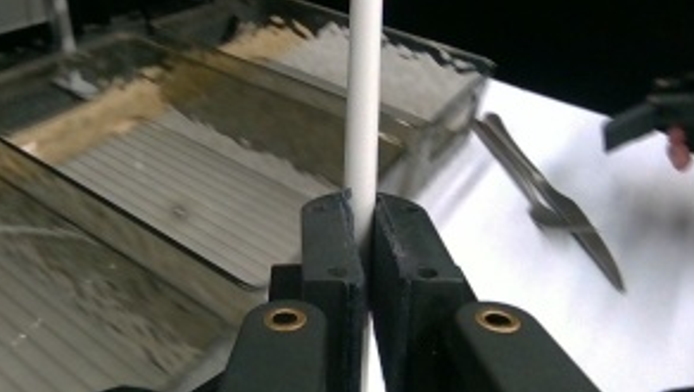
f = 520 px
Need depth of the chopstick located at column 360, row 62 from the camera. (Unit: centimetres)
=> 11.6 centimetres
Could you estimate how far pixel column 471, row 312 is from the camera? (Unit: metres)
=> 0.072 metres
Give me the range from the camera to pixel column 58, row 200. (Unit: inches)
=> 10.6 inches
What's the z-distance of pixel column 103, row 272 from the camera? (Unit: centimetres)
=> 26.3 centimetres
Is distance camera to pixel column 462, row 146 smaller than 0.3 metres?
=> No
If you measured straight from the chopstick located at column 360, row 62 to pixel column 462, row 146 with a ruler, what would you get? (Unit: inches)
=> 14.7 inches
